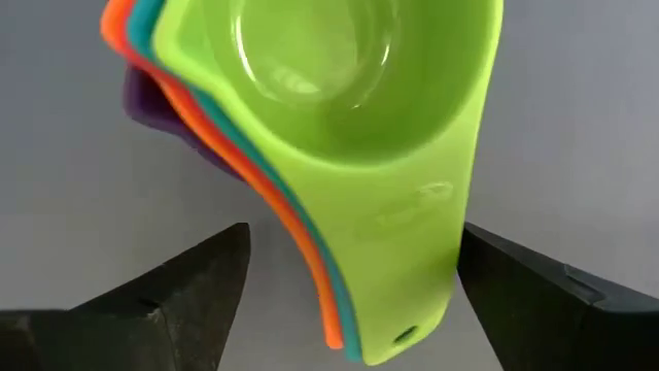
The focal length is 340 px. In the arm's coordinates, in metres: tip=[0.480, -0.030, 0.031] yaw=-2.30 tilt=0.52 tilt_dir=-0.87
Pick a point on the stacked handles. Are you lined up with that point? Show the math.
Stacked handles: at (413, 237)
Spot straight below the gripper: (359, 244)
Error right in the picture ≈ 0.008 m
Error up in the picture ≈ 0.002 m
Picture right, in the arm's axes = (cos(yaw), sin(yaw)) = (cos(-2.30), sin(-2.30)) = (-0.666, -0.746)
Picture up, in the arm's axes = (-sin(yaw), cos(yaw)) = (0.746, -0.666)
Move = error right × picture right + error up × picture up = 0.008 × (-0.666, -0.746) + 0.002 × (0.746, -0.666) = (-0.004, -0.007) m
Target = tip + move = (0.480, -0.030) + (-0.004, -0.007) = (0.476, -0.037) m
Distance to move = √((-0.004)² + (-0.007)²) = 0.008 m
Lined up (within 0.02 m)? 0.008 < 0.02, so yes
